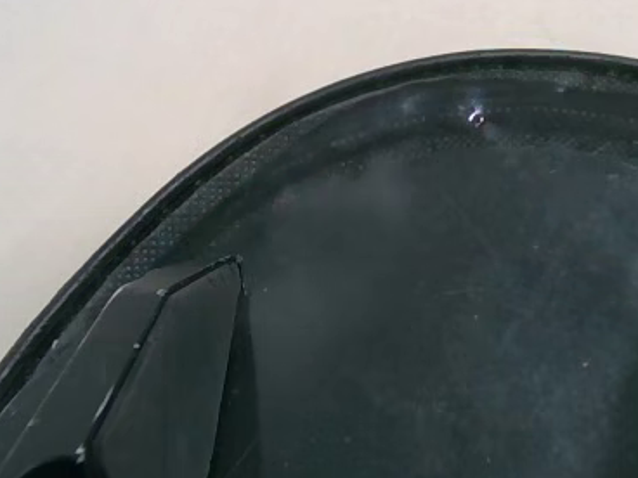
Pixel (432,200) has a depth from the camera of 11.4 centimetres.
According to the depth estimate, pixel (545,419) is 9.2 centimetres from the camera.
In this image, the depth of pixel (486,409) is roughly 9.4 centimetres.
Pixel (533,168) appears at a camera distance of 11.3 centimetres.
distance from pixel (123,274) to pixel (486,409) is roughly 6.0 centimetres
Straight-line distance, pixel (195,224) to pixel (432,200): 4.0 centimetres.
